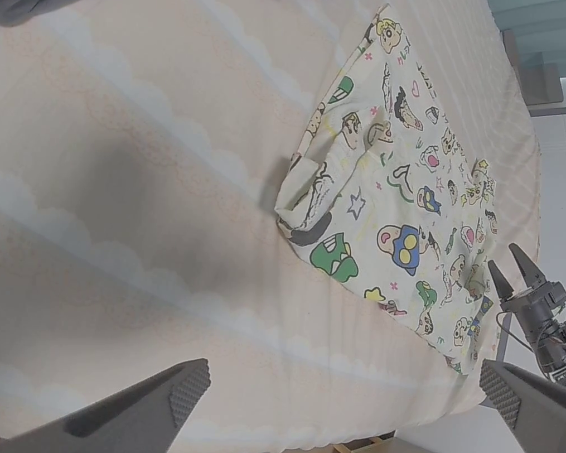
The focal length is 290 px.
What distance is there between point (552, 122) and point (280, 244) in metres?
1.689

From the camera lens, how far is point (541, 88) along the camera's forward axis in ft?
3.503

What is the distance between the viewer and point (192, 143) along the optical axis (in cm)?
16.0

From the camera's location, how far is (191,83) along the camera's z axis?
0.516 feet

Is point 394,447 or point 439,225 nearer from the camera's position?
point 439,225

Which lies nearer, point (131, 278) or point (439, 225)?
point (131, 278)

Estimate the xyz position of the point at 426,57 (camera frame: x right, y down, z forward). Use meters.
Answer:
(0.202, -0.252, 0.352)

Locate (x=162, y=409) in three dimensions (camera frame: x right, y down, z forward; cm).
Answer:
(-3.5, 5.0, 7.2)

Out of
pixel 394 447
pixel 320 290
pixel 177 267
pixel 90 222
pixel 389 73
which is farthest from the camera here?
pixel 394 447

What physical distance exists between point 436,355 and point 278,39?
1.511ft

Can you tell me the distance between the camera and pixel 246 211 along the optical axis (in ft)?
0.606

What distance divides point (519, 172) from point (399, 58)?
73.5cm

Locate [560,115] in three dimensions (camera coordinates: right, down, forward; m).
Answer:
(1.407, -0.593, 1.005)

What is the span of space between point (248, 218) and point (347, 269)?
97 millimetres

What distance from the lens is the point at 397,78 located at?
0.974ft

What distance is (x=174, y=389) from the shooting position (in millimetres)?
78

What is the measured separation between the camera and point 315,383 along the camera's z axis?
22.5 cm

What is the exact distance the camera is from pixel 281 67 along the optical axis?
19.7 cm

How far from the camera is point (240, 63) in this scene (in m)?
0.176

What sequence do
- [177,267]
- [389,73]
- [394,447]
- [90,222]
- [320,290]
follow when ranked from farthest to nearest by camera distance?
[394,447], [389,73], [320,290], [177,267], [90,222]

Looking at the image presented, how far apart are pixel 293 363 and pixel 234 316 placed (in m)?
0.068

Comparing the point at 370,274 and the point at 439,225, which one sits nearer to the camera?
the point at 370,274

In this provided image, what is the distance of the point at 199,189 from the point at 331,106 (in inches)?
5.37
